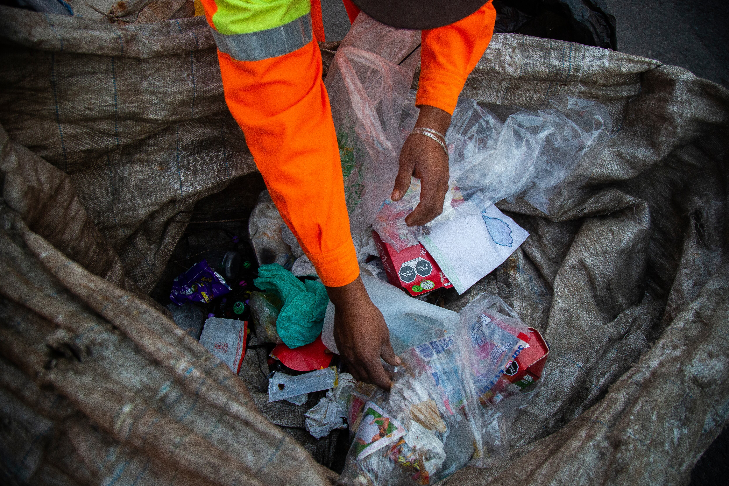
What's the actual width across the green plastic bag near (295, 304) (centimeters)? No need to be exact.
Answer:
13 centimeters
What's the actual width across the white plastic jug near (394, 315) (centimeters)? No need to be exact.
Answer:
15 centimeters
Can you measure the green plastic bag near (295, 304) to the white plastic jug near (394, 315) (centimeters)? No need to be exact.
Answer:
22 centimeters
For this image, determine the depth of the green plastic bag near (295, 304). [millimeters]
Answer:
1011 millimeters
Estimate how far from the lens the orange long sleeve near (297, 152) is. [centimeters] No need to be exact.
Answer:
68 centimeters
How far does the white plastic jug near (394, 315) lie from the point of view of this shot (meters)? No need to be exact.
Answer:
1.00 meters
